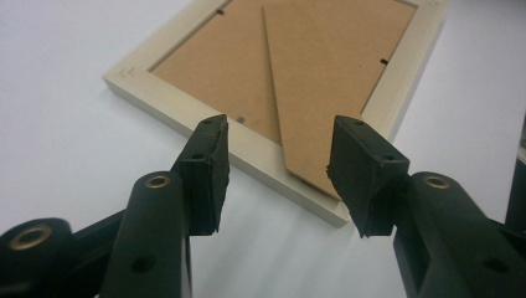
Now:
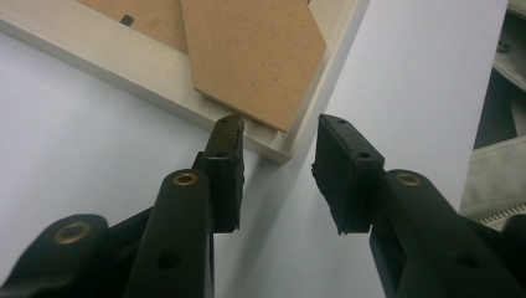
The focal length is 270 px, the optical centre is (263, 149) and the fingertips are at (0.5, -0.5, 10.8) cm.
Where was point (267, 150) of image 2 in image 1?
[331, 216]
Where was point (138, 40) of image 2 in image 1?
[245, 133]
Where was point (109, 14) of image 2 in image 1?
[230, 115]
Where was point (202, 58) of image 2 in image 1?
[291, 149]
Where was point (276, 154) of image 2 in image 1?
[337, 219]
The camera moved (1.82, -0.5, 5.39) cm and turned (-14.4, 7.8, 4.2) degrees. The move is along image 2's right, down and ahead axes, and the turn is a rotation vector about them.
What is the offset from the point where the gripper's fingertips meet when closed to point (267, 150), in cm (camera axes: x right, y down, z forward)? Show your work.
In image 1: (331, 216)
Lens distortion: small
Corrected for the turn = (331, 216) rotated by (14.4, -7.8, -4.2) degrees = (294, 142)
Parallax in x = 294 − 267 = 27 px
Pixels from centre = 294 − 263 = 31 px
Depth = (focal length × move right − pixels from centre × move ahead) ÷ parallax = (270 × 1.82 − 31 × 5.39) ÷ 27 = (491.4 − 167.09) ÷ 27 = 324.31 ÷ 27 = 12.0 cm
Right of the camera = (x − centre x) × depth ÷ focal length = (267 − 263) × 12.0 ÷ 270 = 0.2 cm
Down from the camera = (y − centre y) × depth ÷ focal length = (150 − 149) × 12.0 ÷ 270 = 0.0 cm
Offset = (right, down, depth) − fingertips = (0.2, 0.0, 12.0) − (0.5, -0.5, 10.8) = (-0.3, 0.5, 1.2) cm
Between the fingers? maybe
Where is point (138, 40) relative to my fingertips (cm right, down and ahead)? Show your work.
In image 1: (245, 133)
Lens distortion: small
Corrected for the turn = (245, 133) rotated by (14.4, -7.8, -4.2) degrees = (202, 64)
Parallax in x = 202 − 138 = 64 px
Pixels from centre = 202 − 263 = -61 px
Depth = (focal length × move right − pixels from centre × move ahead) ÷ parallax = (270 × 1.82 − (-61) × 5.39) ÷ 64 = (491.4 − (-328.79)) ÷ 64 = 820.19 ÷ 64 = 12.8 cm
Right of the camera = (x − centre x) × depth ÷ focal length = (138 − 263) × 12.8 ÷ 270 = -5.9 cm
Down from the camera = (y − centre y) × depth ÷ focal length = (40 − 149) × 12.8 ÷ 270 = -5.2 cm
Offset = (right, down, depth) − fingertips = (-5.9, -5.2, 12.8) − (0.5, -0.5, 10.8) = (-6.4, -4.7, 2.0) cm
Between the fingers? no
